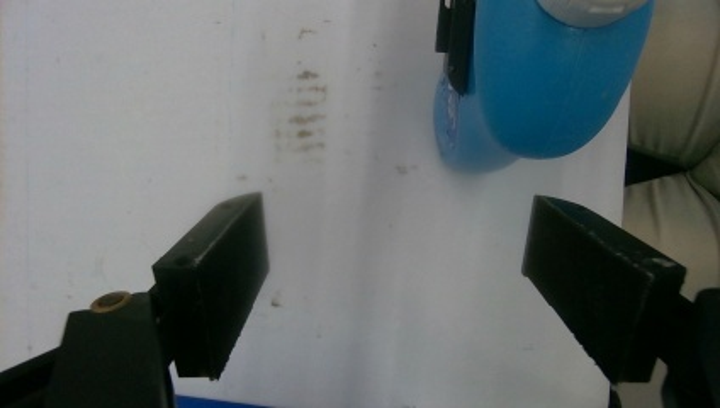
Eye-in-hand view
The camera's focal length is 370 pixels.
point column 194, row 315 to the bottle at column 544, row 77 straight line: 11.2 centimetres
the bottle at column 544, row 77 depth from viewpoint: 11.0 centimetres
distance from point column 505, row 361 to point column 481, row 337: 2.5 centimetres
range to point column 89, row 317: 6.1 centimetres
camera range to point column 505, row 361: 27.6 centimetres
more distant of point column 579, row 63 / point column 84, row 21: Point column 84, row 21
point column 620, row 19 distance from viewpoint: 10.0 centimetres
